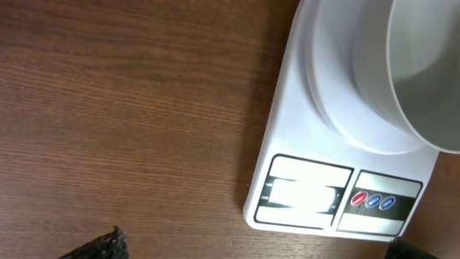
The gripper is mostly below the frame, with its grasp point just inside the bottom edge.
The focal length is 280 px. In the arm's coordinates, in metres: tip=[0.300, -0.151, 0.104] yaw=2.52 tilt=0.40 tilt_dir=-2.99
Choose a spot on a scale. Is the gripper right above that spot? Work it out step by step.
Scale: at (343, 169)
Where the gripper would land: (214, 172)
Error right in the image ≈ 0.095 m
Error up in the image ≈ 0.002 m
Image right, in the arm's axes = (cos(yaw), sin(yaw)) = (cos(2.52), sin(2.52)) = (-0.813, 0.582)
Image up, in the arm's axes = (-sin(yaw), cos(yaw)) = (-0.582, -0.813)
Move = error right × image right + error up × image up = 0.095 × (-0.813, 0.582) + 0.002 × (-0.582, -0.813) = (-0.078, 0.054) m
New position = tip + move = (0.300, -0.151) + (-0.078, 0.054) = (0.222, -0.097) m
Distance to move = √((-0.078)² + 0.054²) = 0.095 m
Lined up (within 0.02 m)? 0.095 ≥ 0.02, so no
